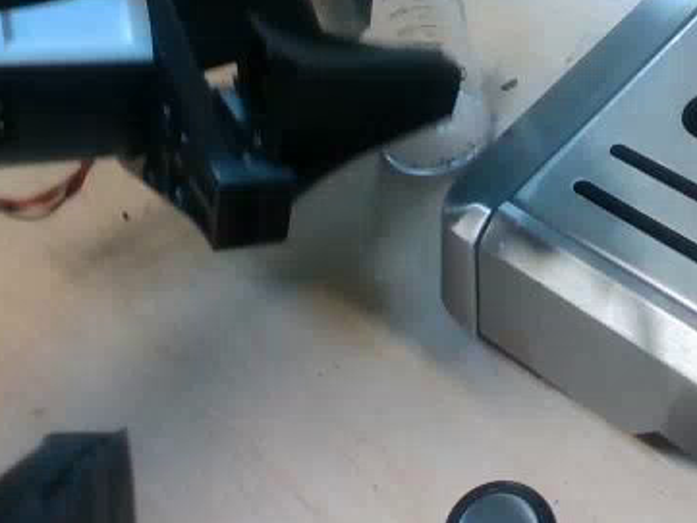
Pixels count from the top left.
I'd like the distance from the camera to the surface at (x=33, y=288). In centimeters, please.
About 43.1 cm.
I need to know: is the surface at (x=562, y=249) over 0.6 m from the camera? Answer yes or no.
No.
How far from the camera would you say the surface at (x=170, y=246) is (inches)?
About 16.7 in.
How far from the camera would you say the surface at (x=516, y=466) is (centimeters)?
About 33.2 cm.
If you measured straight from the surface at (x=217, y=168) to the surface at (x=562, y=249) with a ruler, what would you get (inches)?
About 3.6 in.
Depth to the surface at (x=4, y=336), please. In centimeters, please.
About 42.1 cm.
